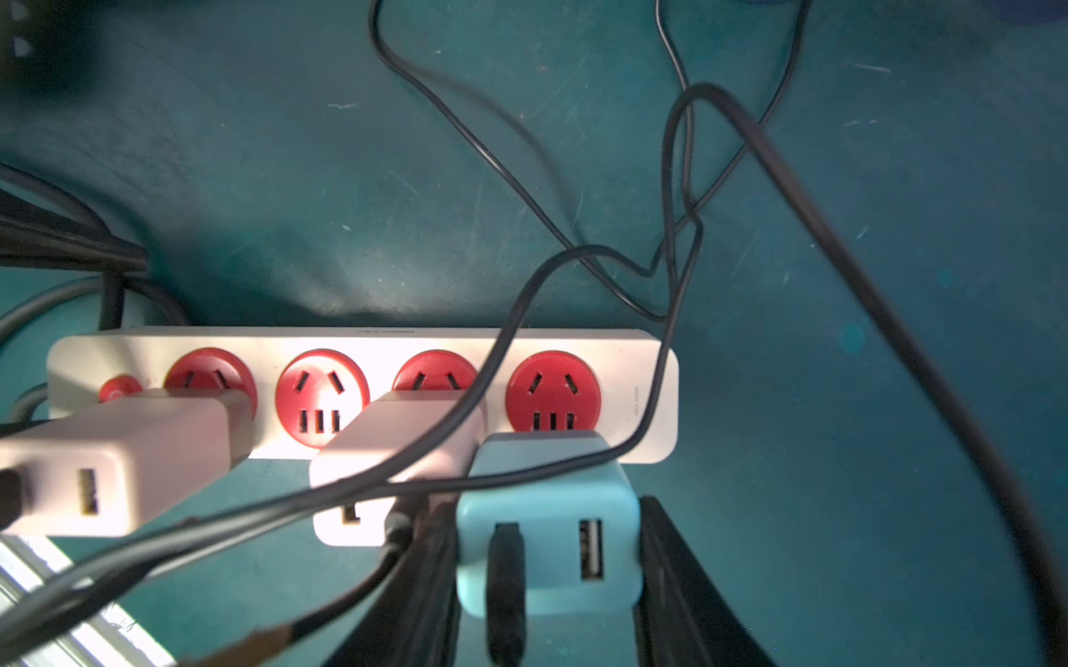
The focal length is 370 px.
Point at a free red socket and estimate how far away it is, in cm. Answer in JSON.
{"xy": [554, 390], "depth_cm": 14.5}
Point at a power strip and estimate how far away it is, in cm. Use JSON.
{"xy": [102, 364], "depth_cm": 14.5}
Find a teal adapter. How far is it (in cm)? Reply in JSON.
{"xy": [576, 515], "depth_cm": 7.9}
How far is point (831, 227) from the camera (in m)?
0.167
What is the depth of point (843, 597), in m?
0.174
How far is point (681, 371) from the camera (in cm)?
17.3
